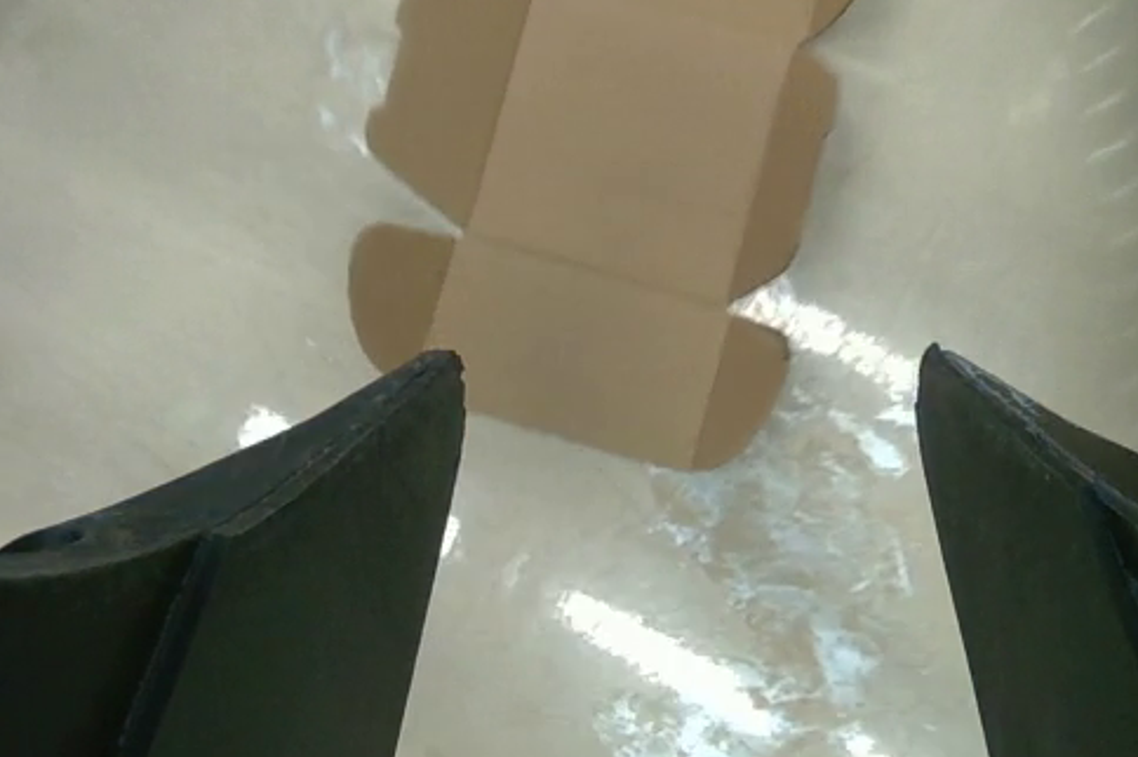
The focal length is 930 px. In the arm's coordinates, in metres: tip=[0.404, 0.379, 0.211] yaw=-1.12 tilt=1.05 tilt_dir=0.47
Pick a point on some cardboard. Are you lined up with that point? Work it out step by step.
Cardboard: pixel (617, 111)
Where the gripper would land if it went straight down: (709, 397)
Error right in the picture ≈ -0.034 m
Error up in the picture ≈ 0.104 m
Picture right, in the arm's axes = (cos(yaw), sin(yaw)) = (cos(-1.12), sin(-1.12)) = (0.436, -0.900)
Picture up, in the arm's axes = (-sin(yaw), cos(yaw)) = (0.900, 0.436)
Move = error right × picture right + error up × picture up = -0.034 × (0.436, -0.900) + 0.104 × (0.900, 0.436) = (0.079, 0.076) m
Goal = tip + move = (0.404, 0.379) + (0.079, 0.076) = (0.483, 0.455) m
Length of the move = √(0.079² + 0.076²) = 0.110 m
Lined up (within 0.02 m)? 0.110 ≥ 0.02, so no
